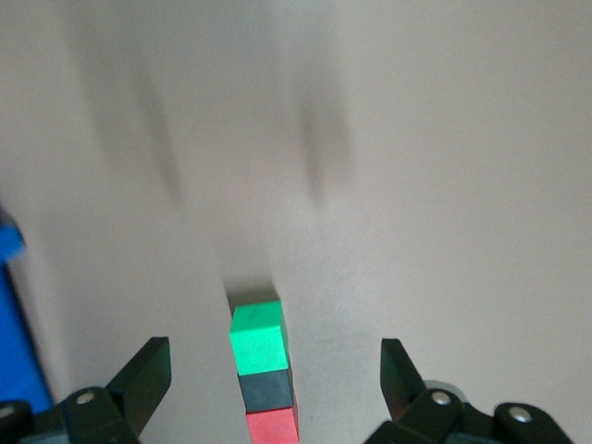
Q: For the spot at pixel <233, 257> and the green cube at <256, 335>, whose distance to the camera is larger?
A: The spot at pixel <233, 257>.
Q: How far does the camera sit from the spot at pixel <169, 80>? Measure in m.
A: 0.22 meters.
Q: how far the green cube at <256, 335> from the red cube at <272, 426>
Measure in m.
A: 0.07 meters.
